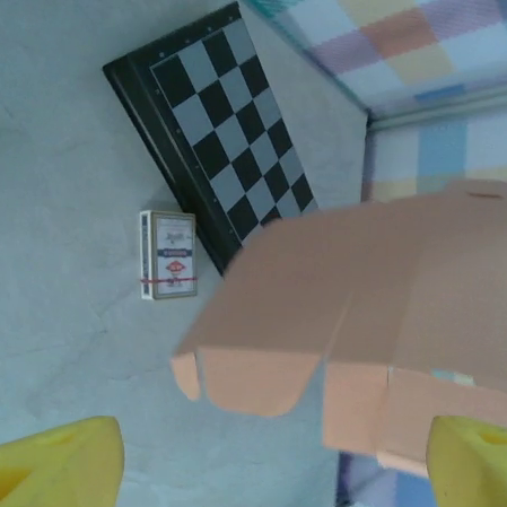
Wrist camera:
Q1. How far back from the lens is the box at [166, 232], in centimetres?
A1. ~44.8 centimetres

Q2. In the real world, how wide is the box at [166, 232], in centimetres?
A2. ~5.5 centimetres

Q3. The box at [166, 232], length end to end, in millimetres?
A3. ~86 millimetres

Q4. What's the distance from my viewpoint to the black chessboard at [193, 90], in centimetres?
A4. ~44.5 centimetres

